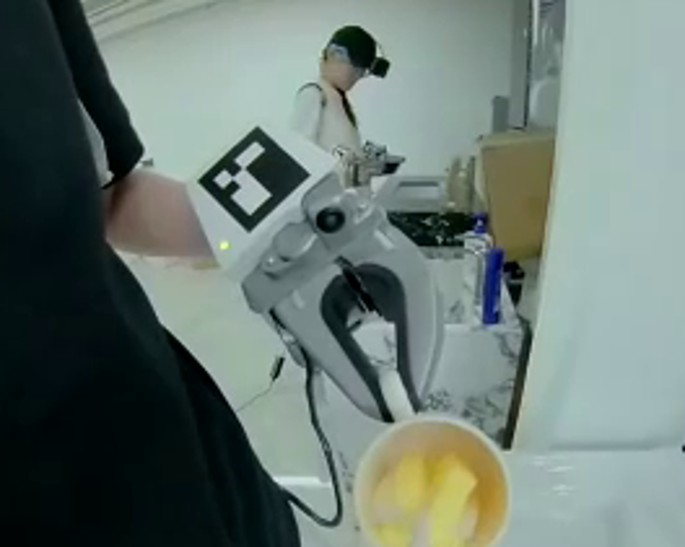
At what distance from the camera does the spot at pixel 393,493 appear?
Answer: Approximately 17.9 cm.
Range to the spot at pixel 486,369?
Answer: Approximately 80.3 cm.
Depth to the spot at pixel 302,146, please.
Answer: Approximately 25.0 cm.
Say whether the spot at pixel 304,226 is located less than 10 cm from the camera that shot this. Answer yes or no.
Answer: No.
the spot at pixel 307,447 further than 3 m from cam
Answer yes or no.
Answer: No.
